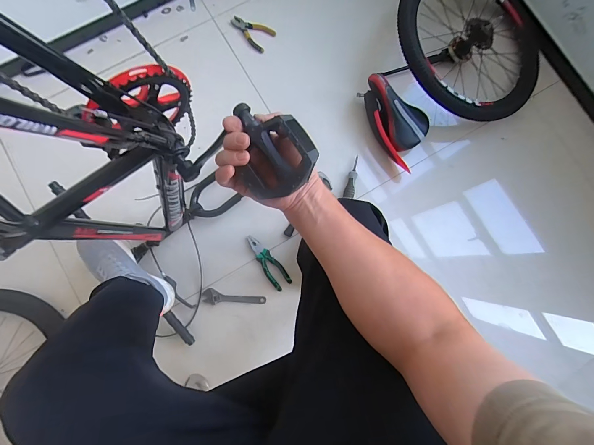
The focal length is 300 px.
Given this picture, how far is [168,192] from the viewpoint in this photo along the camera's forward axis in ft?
1.991

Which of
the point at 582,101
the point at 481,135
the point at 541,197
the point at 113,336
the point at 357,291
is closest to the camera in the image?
the point at 357,291

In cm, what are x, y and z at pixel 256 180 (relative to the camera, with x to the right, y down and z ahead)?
(-4.9, -5.0, 35.7)

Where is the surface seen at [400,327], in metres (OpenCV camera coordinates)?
(0.107, 0.108, 0.306)

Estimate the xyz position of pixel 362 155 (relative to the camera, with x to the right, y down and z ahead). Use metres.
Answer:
(0.206, -0.211, 0.939)

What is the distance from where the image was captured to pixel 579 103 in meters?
0.854

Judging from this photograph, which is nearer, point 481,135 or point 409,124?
point 409,124

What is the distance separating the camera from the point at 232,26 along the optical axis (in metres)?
0.985

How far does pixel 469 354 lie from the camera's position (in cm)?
26.5

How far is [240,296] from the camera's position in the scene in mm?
902

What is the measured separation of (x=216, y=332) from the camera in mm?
882

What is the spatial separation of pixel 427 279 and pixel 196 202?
2.395 ft

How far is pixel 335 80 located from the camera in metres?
0.955

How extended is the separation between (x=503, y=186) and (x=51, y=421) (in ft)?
6.216

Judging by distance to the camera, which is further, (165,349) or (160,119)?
(165,349)

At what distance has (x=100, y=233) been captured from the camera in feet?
1.903

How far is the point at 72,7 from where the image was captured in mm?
853

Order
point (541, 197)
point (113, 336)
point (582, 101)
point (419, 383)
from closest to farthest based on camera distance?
point (419, 383)
point (113, 336)
point (582, 101)
point (541, 197)

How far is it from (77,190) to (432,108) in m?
1.043

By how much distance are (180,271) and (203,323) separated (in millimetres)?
167

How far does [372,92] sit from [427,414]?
84.4cm

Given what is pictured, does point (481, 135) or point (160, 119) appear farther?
point (481, 135)

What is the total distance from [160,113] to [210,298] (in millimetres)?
590
